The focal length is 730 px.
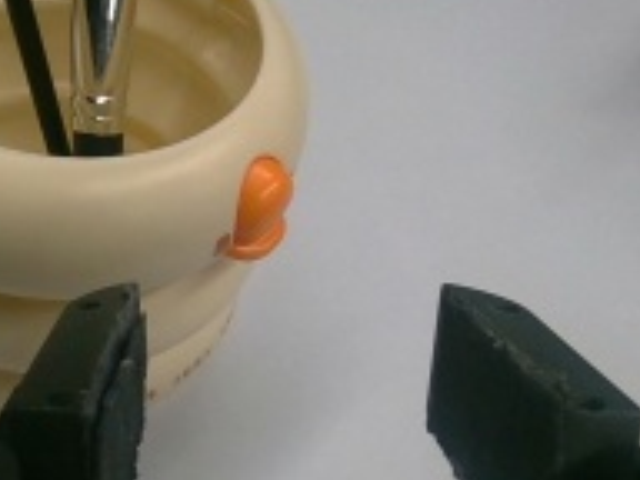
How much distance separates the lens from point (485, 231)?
0.286 m

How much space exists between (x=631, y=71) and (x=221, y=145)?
312 mm

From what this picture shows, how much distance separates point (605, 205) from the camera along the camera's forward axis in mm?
318

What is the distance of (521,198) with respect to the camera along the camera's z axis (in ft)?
1.000

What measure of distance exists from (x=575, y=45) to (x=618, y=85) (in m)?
0.029

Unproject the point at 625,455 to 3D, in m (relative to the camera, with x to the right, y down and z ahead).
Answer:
(0.030, 0.021, 0.074)

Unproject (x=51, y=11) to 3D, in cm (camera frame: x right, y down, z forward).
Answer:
(-6.7, -5.7, 17.8)

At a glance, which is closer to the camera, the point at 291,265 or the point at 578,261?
the point at 291,265

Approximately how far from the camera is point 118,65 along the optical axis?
15.7 cm

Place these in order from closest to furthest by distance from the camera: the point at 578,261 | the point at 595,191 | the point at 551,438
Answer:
the point at 551,438 → the point at 578,261 → the point at 595,191

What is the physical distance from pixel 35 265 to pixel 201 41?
0.268 ft

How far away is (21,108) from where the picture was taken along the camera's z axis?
202mm

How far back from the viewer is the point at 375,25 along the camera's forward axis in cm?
34.3

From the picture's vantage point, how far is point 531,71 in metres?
0.359

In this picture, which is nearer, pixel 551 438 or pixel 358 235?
pixel 551 438

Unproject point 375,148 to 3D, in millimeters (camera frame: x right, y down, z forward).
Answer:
(20, -36, 295)

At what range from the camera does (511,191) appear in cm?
30.5

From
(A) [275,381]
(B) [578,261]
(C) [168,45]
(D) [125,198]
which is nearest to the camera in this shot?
(D) [125,198]

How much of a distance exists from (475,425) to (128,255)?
6.6 centimetres

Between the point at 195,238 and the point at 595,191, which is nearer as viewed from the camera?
the point at 195,238

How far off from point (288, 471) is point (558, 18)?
29.0 cm

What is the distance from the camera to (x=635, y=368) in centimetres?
27.0
